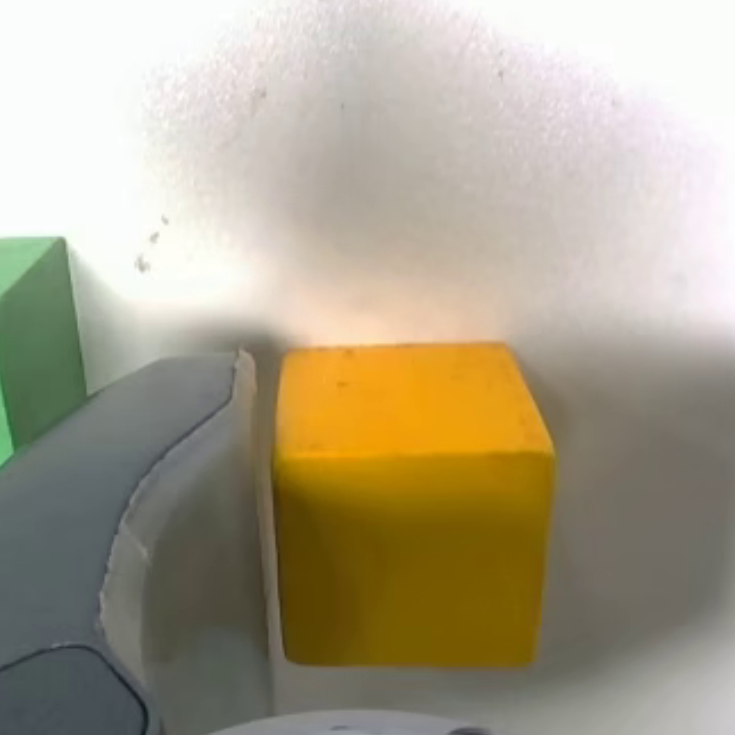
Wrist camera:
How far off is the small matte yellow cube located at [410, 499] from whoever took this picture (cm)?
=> That's 12.5 cm.
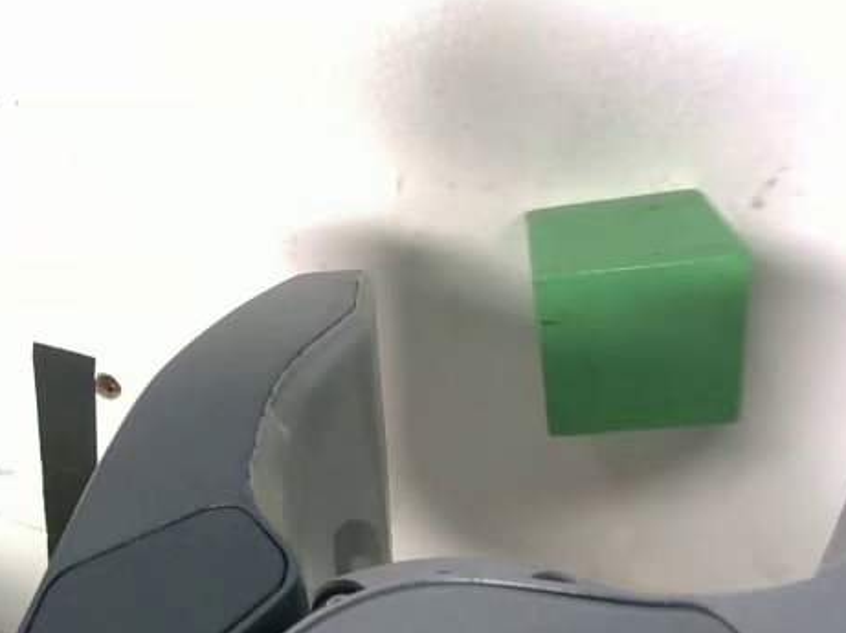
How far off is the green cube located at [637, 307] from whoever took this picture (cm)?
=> That's 14.0 cm.
